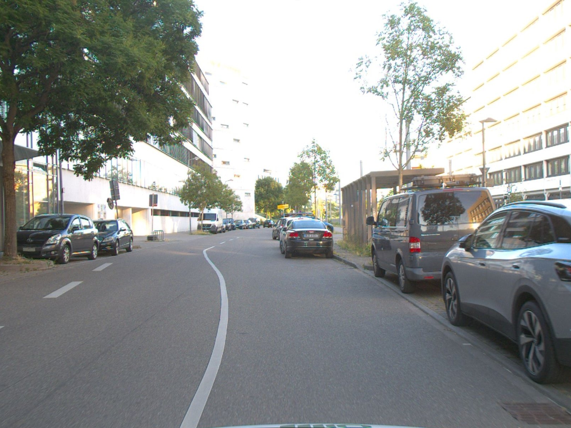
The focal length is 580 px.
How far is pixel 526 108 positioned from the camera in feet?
227

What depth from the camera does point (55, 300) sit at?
34.9ft

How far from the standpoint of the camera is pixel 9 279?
1452cm

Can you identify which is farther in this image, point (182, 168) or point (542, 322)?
point (182, 168)

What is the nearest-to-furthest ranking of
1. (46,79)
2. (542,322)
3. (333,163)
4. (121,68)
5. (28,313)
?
(542,322)
(28,313)
(121,68)
(46,79)
(333,163)

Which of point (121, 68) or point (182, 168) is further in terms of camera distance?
point (182, 168)

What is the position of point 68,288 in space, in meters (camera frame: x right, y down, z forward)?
(-4.75, 1.55, 12.72)

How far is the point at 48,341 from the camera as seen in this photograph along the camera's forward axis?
7162mm

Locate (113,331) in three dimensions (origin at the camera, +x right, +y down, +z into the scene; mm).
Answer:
(-2323, 1509, 7837)

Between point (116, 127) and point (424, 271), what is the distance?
10.3m

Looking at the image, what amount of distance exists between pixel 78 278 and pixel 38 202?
14995 mm

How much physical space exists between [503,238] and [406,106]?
31.4 ft

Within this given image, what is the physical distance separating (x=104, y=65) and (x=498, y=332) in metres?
11.1

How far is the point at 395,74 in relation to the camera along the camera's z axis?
15270 millimetres

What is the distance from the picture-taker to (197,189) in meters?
55.3

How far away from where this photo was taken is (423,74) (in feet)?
50.4

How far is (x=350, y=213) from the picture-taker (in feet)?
85.6

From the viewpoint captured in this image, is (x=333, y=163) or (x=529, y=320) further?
(x=333, y=163)

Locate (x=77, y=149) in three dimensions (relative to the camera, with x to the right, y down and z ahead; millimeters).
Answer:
(-7443, -2209, 20733)

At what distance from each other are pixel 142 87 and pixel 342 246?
11959 millimetres

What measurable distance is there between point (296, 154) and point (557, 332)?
40.2 m

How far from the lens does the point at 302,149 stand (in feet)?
145

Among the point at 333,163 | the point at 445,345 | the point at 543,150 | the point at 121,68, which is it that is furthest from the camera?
the point at 543,150
